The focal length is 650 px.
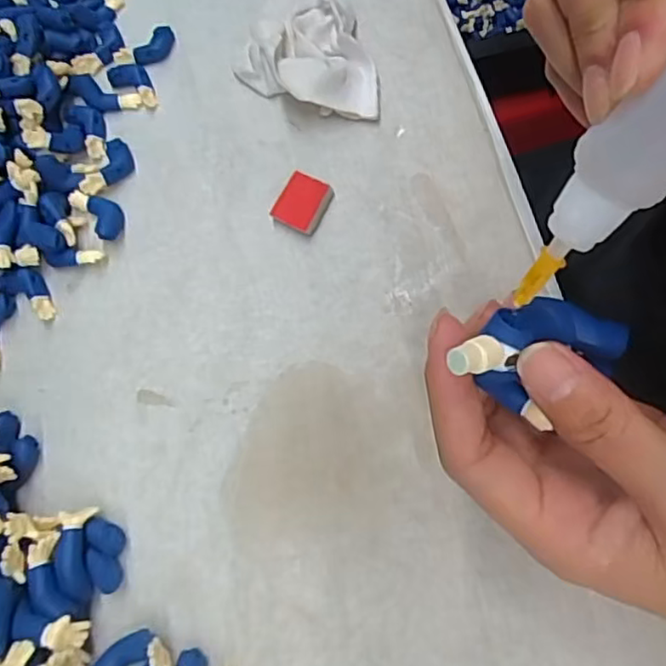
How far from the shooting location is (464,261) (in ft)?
0.81

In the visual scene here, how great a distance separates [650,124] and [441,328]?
7.1 centimetres

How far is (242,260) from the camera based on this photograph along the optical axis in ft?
0.85

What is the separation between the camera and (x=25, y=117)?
27.3 cm

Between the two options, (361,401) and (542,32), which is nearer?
(542,32)

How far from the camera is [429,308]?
245mm

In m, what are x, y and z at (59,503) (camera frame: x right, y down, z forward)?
(-0.094, 0.058, 0.247)

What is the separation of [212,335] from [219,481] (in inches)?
2.10

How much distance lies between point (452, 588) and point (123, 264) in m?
0.17

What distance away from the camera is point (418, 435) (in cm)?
23.3

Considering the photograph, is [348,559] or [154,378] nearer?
[348,559]

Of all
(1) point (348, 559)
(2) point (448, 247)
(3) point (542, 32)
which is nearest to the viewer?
(3) point (542, 32)

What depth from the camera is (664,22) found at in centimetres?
12.2

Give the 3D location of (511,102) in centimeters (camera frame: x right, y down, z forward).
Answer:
(15.7, -20.3, 54.0)

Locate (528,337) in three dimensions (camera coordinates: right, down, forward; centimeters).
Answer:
(5.2, 0.1, 17.0)

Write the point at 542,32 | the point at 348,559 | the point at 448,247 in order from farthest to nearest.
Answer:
the point at 448,247 > the point at 348,559 > the point at 542,32

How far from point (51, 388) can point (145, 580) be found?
0.256 feet

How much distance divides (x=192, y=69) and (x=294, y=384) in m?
0.15

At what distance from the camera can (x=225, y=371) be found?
0.818ft

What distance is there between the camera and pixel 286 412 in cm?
24.2

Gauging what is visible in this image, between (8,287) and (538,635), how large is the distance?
8.97 inches

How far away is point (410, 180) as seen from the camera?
259 mm

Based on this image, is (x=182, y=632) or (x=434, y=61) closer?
(x=182, y=632)
